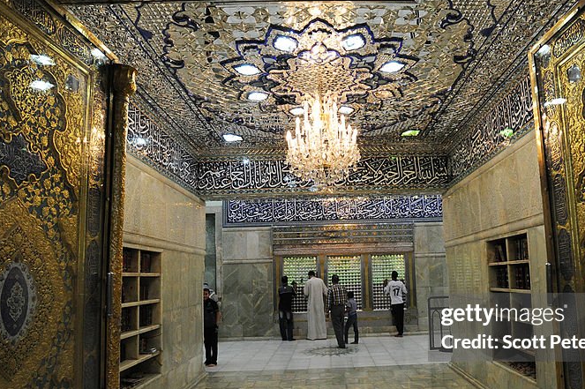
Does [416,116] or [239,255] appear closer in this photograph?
[416,116]

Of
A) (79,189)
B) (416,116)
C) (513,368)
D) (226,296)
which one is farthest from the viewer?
(226,296)

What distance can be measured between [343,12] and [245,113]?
6.54 feet

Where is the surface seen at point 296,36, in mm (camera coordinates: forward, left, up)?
(3239, -48, 1124)

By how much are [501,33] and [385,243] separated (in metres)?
6.97

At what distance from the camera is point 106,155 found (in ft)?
7.24

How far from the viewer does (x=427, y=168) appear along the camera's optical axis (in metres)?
5.61

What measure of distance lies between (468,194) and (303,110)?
211 centimetres

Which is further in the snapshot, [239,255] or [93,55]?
[239,255]

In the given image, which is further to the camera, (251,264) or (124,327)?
(251,264)

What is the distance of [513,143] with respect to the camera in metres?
3.65

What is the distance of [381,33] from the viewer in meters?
3.15

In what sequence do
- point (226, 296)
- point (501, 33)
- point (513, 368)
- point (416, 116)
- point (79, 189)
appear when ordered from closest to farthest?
point (79, 189), point (501, 33), point (513, 368), point (416, 116), point (226, 296)

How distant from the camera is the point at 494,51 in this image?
3.31 metres

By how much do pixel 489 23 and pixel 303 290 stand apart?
24.6 ft

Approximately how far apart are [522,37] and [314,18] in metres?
1.53

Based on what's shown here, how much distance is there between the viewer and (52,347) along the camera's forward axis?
1743mm

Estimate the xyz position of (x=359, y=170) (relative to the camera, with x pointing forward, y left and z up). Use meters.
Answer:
(5.61, -0.88, 0.30)

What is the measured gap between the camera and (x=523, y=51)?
3.30 m

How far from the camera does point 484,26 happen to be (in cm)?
298

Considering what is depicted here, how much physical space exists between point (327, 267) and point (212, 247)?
267 cm

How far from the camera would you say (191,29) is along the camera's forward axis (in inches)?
124

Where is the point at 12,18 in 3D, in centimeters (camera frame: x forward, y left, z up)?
(172, 98, 62)
